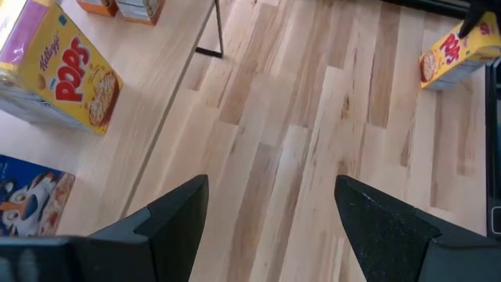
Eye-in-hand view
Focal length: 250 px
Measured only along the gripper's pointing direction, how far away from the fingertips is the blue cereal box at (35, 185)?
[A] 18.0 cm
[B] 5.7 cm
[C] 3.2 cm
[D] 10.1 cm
D
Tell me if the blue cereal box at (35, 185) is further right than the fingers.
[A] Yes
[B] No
B
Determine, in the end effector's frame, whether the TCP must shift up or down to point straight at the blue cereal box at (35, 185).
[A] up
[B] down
B
